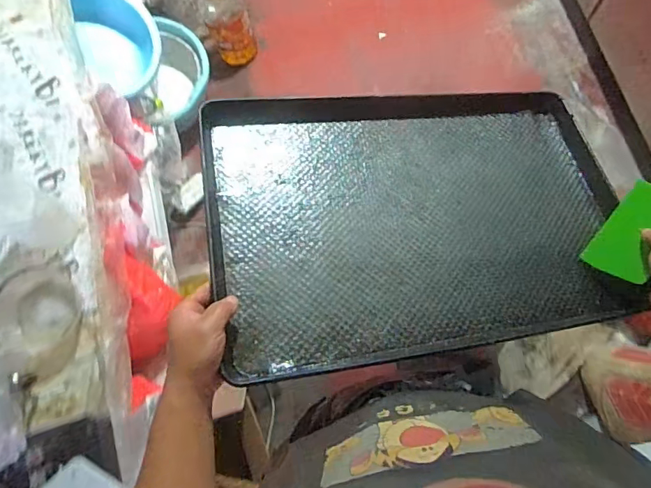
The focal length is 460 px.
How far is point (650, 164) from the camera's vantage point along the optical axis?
1563mm

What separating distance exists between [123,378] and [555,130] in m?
0.900

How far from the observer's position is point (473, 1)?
6.100ft

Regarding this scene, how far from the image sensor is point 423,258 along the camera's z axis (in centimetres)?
62.3

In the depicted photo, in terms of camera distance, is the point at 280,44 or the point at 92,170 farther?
the point at 280,44

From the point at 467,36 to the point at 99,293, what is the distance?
1.582 m

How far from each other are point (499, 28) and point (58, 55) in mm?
1572

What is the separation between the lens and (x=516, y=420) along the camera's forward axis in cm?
36.4

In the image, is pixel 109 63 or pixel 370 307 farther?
pixel 109 63

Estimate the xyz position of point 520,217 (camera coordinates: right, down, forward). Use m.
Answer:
(0.295, -0.040, 0.675)

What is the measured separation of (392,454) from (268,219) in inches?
14.26

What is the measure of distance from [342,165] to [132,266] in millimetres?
641

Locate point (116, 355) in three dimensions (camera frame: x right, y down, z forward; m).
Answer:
(-0.390, 0.209, 0.905)

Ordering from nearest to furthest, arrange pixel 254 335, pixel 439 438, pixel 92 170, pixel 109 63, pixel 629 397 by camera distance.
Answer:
pixel 439 438 < pixel 254 335 < pixel 92 170 < pixel 629 397 < pixel 109 63

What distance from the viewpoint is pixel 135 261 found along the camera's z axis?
110.3 centimetres

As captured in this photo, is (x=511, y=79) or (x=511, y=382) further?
(x=511, y=79)

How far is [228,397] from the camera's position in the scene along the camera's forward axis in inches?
49.66

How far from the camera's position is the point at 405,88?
1.829 meters

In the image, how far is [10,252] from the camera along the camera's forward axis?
93.8cm

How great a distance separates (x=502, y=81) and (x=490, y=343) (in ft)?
4.854

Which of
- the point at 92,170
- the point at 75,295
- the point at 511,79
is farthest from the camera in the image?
the point at 511,79

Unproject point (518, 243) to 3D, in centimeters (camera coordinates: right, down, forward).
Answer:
(28.0, 0.0, 65.2)

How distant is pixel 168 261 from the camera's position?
1.318 metres
